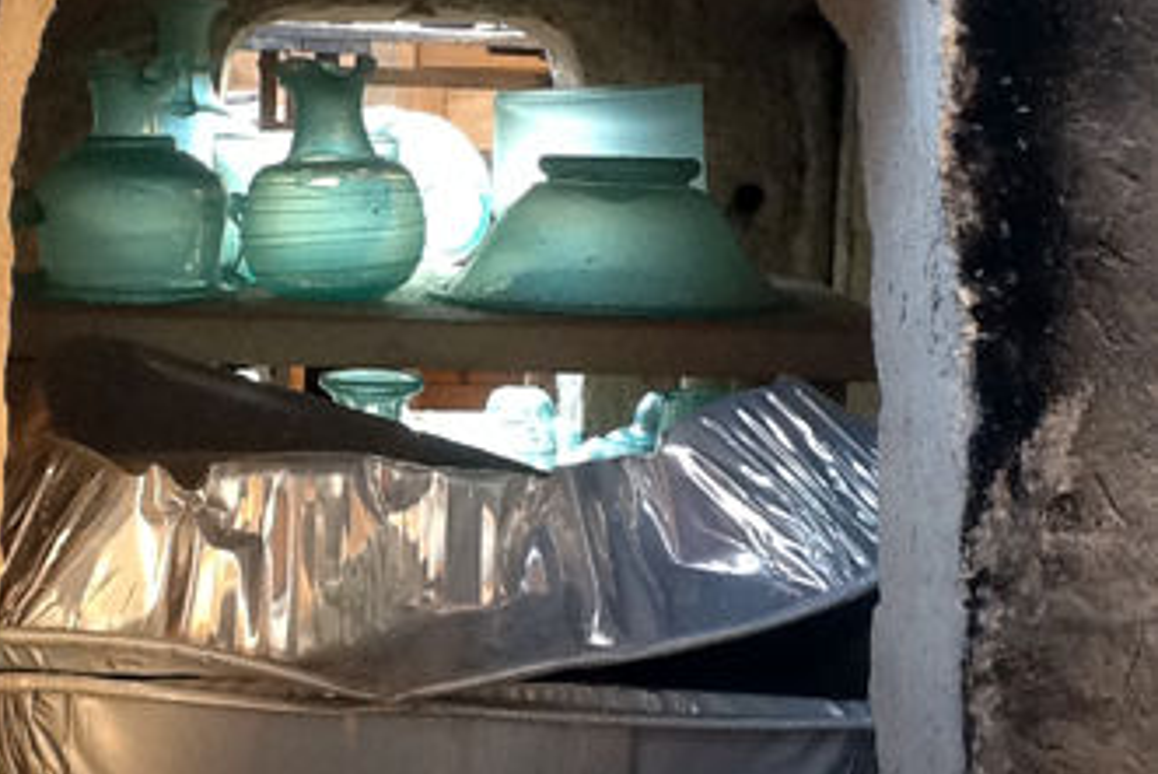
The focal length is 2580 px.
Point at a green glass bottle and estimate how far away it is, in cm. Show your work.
Position in the image: (127, 204)
Edges: (117, 57), (131, 299)
Size in pixels = √((131 - 117)² + (299 - 57)²) = 242 px
Physical size ≈ 15.4 cm
Depth = focal length · physical size / size in pixels = 2580 · 15.4 / 242 = 164.2 cm
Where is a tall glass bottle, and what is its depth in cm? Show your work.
Position in the image: (334, 197)
Edges: (323, 61), (337, 299)
Size in pixels = √((337 - 323)² + (299 - 61)²) = 238 px
Physical size ≈ 15.4 cm
Depth = focal length · physical size / size in pixels = 2580 · 15.4 / 238 = 166.9 cm
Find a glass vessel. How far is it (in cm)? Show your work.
Position in the image: (613, 246)
Edges: (481, 246), (739, 246)
Size in pixels = 739 - 481 = 258 px
Physical size ≈ 16.5 cm
Depth = focal length · physical size / size in pixels = 2580 · 16.5 / 258 = 165.0 cm
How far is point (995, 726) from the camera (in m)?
1.098
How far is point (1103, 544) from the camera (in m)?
1.100
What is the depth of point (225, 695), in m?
1.208
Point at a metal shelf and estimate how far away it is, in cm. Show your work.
Position in the image: (477, 337)
Edges: (15, 323), (869, 344)
Size in pixels = √((869 - 15)² + (344 - 323)²) = 854 px
Physical size ≈ 53.6 cm
Depth = focal length · physical size / size in pixels = 2580 · 53.6 / 854 = 161.9 cm
